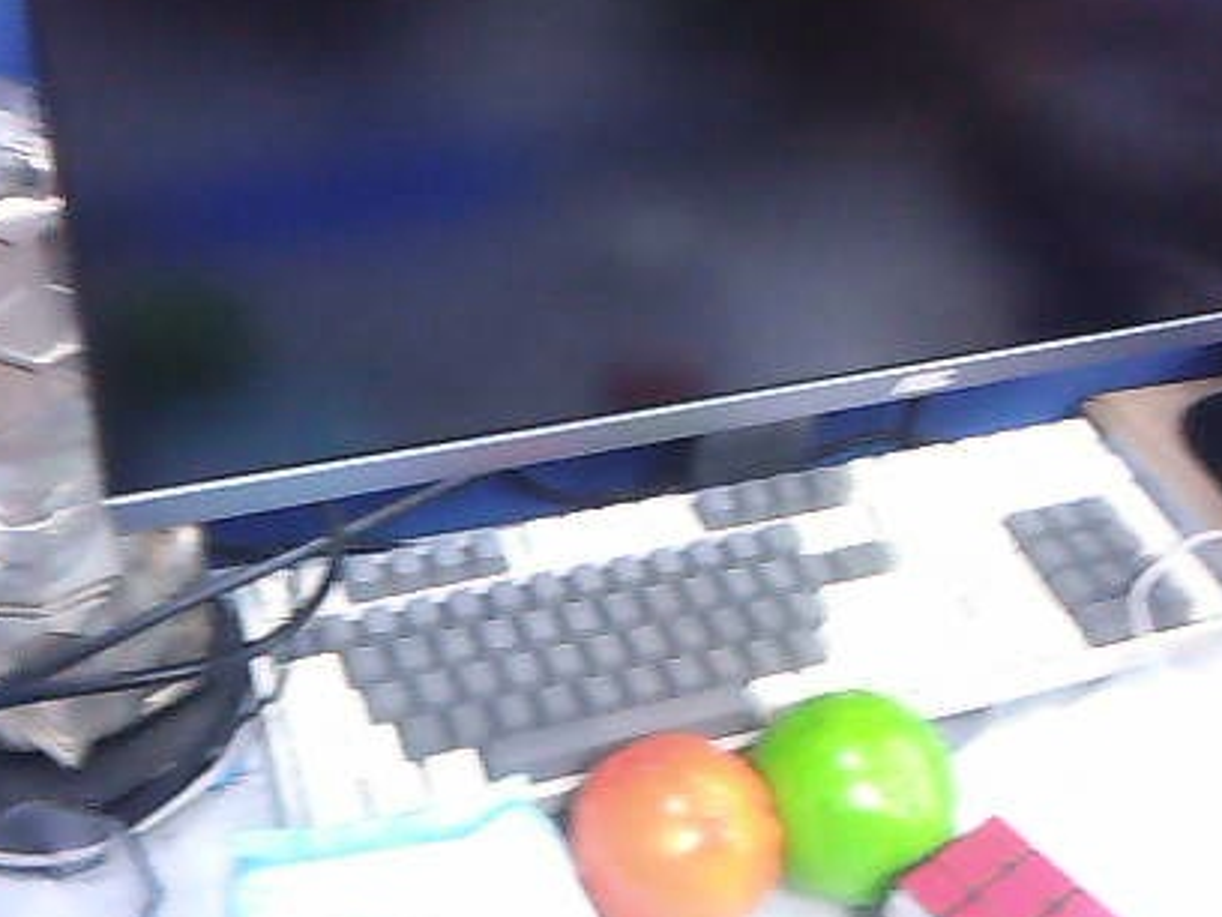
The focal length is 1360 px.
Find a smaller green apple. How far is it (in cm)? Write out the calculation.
Position in the image: (858, 771)
Edges: (783, 820), (949, 767)
Span in the image = √((949 - 783)² + (820 - 767)²) = 174 px
Actual span ≈ 6.5 cm
Distance from the camera = focal length · actual span / span in the image = 1360 · 6.5 / 174 = 50.8 cm
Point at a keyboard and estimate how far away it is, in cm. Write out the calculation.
Position in the image: (950, 576)
Edges: (271, 708), (1175, 541)
Span in the image = √((1175 - 271)² + (708 - 541)²) = 919 px
Actual span ≈ 43.1 cm
Distance from the camera = focal length · actual span / span in the image = 1360 · 43.1 / 919 = 63.8 cm
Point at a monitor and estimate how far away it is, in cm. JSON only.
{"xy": [558, 73], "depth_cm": 38.7}
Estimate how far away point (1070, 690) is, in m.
0.626
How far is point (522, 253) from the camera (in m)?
0.422
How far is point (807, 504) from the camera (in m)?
0.649
